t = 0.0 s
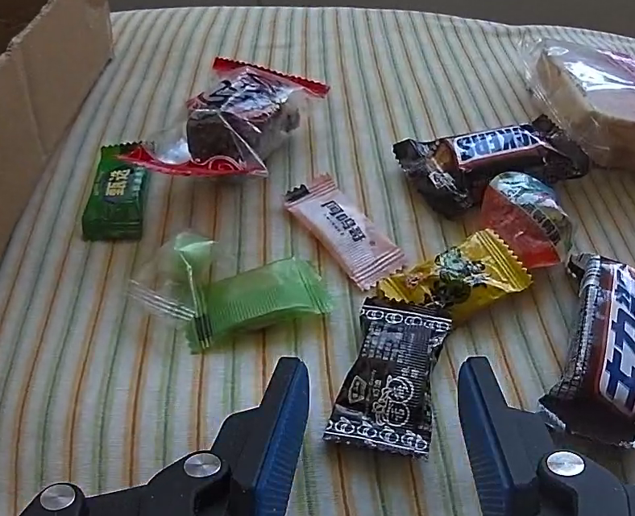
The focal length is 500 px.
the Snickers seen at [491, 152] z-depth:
0.182 meters.
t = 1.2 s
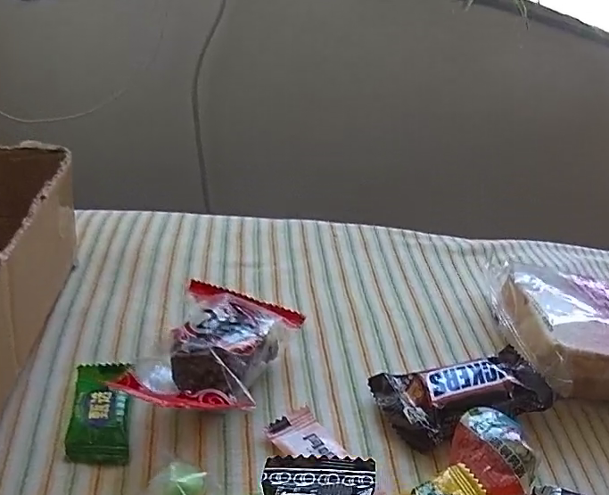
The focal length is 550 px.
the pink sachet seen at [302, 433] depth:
0.198 meters.
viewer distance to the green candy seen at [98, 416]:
0.187 meters.
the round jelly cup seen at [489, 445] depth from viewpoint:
0.192 meters.
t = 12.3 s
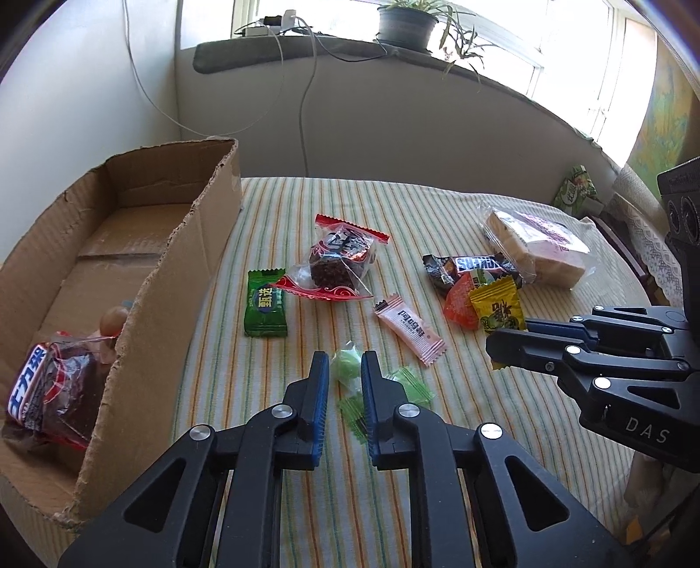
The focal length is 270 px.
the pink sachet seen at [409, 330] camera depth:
0.152 meters.
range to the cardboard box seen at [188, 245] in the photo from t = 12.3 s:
0.112 meters.
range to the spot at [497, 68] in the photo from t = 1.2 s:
0.657 meters.
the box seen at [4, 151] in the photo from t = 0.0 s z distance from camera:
0.147 meters.
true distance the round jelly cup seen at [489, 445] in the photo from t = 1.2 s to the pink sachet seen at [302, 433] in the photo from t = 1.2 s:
0.073 meters.
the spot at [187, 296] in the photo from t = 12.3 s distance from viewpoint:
0.119 meters.
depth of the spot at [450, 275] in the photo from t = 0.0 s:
0.154 meters.
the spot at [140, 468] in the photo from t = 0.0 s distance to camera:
0.118 meters.
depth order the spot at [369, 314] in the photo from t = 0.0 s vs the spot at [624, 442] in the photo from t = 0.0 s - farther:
The spot at [369, 314] in the photo from t = 0.0 s.
